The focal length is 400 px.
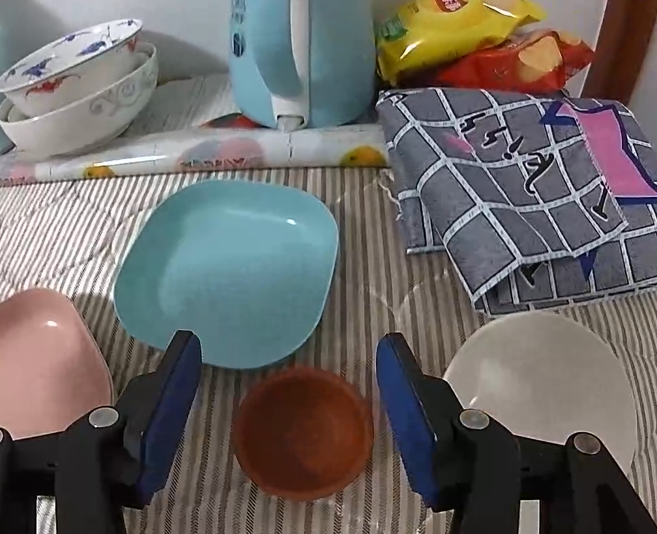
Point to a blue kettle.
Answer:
[301, 16]

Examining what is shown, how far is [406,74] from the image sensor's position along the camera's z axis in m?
0.363

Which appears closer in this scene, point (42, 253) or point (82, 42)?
point (42, 253)

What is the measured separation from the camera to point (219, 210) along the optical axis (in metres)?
0.301

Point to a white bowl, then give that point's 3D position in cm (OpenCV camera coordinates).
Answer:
(542, 381), at (12.9, 7.0, 20.9)

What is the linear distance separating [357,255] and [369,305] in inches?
1.62

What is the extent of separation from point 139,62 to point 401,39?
27.5cm

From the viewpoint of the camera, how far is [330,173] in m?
0.336

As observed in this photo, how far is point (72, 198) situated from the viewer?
0.327m

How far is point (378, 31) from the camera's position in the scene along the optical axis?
35.6 cm

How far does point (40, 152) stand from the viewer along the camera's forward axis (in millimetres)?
315

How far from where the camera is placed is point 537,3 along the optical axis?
1.246ft

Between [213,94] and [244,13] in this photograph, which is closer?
[244,13]

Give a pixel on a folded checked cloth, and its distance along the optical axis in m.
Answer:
(542,186), 0.275 m

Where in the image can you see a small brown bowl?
(304,440)

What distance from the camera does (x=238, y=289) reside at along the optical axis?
0.270 meters

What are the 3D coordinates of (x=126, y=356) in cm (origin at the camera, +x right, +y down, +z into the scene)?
(-13.5, 6.3, 24.2)

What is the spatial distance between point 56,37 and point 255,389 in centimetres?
51.4

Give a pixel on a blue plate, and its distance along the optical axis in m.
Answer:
(229, 270), 0.278 m

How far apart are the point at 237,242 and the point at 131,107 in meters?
0.187

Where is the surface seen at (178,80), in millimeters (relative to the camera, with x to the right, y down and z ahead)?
(-188, -236, 445)

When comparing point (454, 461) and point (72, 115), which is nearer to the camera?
point (454, 461)
